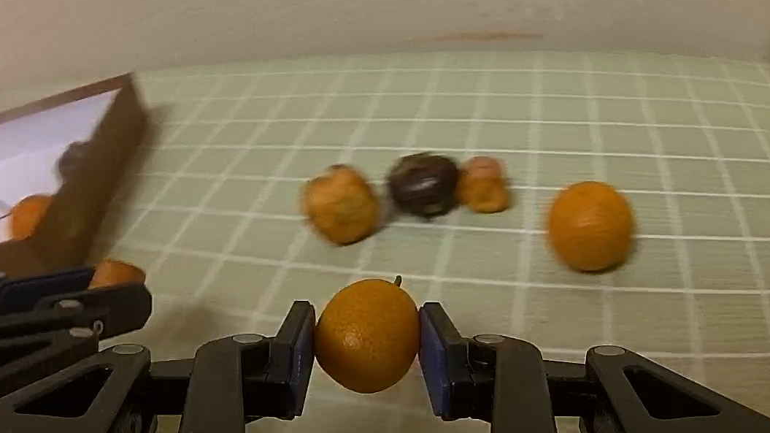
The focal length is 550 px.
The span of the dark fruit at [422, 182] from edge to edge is 3 cm.
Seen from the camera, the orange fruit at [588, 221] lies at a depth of 21 cm.
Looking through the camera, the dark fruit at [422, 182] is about 27 cm away.
